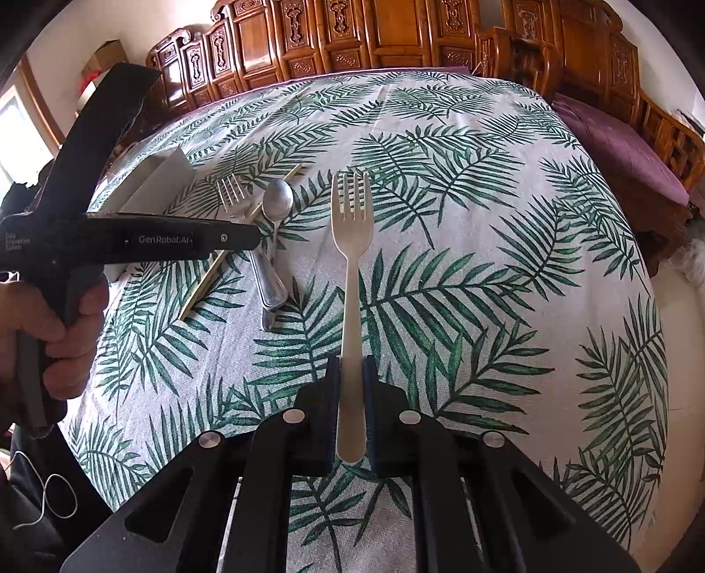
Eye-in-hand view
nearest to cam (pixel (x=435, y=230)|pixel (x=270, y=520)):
Pixel (x=270, y=520).
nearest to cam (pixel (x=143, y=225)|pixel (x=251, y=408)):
Pixel (x=143, y=225).
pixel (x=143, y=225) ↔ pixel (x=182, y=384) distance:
11.9 cm.
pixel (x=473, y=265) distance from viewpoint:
16.7 cm.
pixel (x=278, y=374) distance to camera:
15.0 cm.
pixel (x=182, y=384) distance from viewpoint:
15.4 cm.
